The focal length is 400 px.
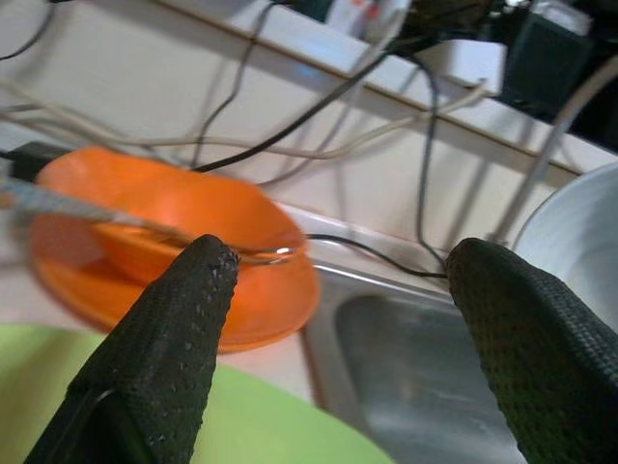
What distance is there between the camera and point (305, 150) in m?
0.452

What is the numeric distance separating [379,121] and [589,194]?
25.1cm

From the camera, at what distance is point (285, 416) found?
7.70 inches

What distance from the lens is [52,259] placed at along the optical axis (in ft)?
0.799

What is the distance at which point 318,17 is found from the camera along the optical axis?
1.454 feet

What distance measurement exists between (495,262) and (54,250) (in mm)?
266

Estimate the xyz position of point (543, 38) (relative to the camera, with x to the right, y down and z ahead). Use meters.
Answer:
(0.309, -0.262, 0.515)

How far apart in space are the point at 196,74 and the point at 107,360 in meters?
0.405

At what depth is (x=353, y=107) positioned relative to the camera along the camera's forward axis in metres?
0.450

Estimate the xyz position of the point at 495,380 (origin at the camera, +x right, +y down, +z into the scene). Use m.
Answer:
(0.037, 0.030, 0.079)

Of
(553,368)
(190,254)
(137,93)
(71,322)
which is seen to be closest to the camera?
(553,368)

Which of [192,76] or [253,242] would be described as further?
[192,76]

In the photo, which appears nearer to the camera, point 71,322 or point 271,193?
point 71,322

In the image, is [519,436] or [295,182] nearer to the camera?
[519,436]

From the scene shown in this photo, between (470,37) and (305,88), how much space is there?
202mm

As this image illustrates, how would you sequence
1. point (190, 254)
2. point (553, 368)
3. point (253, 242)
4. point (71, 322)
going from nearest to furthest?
1. point (553, 368)
2. point (190, 254)
3. point (71, 322)
4. point (253, 242)

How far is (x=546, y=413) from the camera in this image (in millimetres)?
64

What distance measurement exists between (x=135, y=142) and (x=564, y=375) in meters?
0.428

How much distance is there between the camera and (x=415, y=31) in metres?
0.447

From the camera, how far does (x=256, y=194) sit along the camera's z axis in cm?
37.0

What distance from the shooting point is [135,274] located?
254mm

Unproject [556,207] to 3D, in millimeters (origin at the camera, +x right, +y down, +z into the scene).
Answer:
(167, -18, 263)

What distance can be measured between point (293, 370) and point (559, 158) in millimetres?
438
